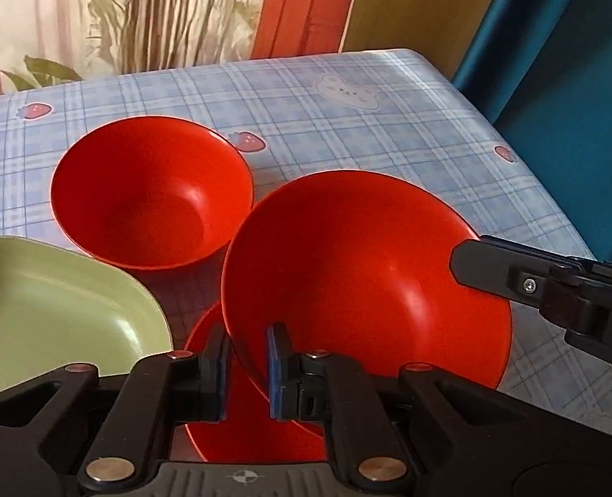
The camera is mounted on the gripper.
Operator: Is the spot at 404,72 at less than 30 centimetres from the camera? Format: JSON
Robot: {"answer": false}
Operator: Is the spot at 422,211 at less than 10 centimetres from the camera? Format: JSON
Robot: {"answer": false}
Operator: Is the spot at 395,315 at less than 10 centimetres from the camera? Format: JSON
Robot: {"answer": false}
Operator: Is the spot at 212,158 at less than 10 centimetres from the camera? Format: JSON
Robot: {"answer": false}
